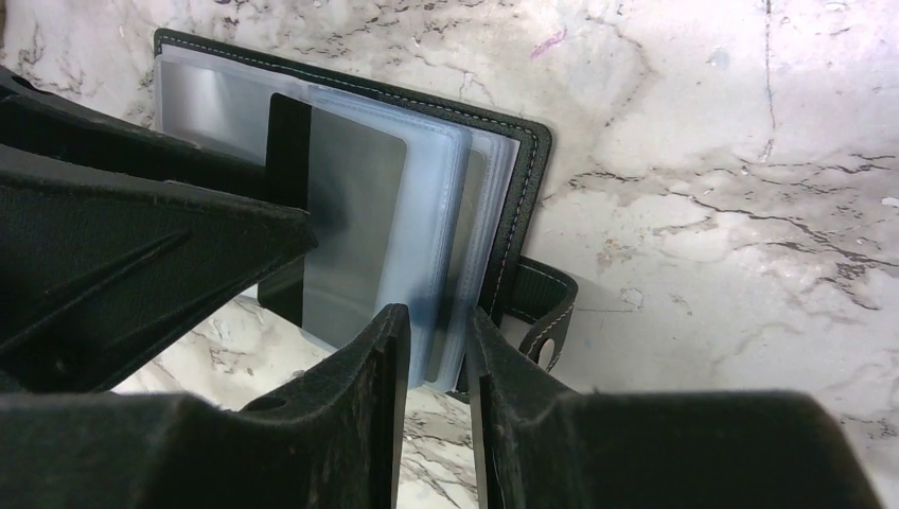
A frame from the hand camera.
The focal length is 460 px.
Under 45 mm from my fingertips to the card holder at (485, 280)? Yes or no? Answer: yes
